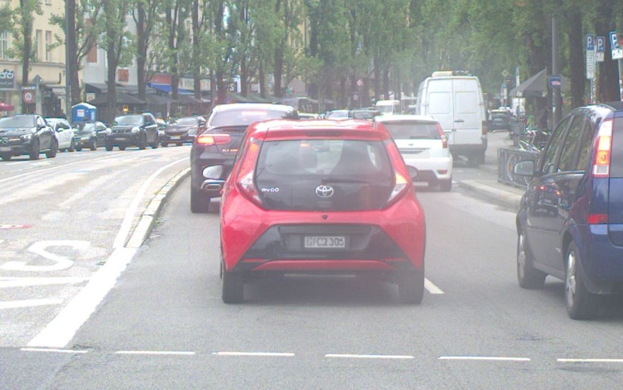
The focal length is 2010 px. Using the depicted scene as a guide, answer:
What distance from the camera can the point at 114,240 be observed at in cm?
2355

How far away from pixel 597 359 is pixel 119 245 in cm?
1071

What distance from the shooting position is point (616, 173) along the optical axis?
14.1m

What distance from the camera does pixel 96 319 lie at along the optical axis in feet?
49.2

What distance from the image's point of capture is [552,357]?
12760mm

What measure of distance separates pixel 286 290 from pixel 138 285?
2486mm

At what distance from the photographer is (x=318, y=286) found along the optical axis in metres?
15.7

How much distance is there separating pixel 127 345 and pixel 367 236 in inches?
102

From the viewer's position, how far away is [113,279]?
18.5 m

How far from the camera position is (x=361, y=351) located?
43.0ft

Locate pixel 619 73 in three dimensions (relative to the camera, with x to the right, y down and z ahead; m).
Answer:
(8.86, -3.47, 58.10)

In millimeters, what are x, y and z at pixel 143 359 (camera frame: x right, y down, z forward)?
(-1050, 1020, 12579)

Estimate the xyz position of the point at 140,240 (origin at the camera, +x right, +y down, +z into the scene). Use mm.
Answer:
(-1994, 526, 23484)

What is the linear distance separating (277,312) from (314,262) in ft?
1.76

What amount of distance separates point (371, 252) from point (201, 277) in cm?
366

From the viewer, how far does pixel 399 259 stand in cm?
1539

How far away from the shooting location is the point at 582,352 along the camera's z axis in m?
13.1
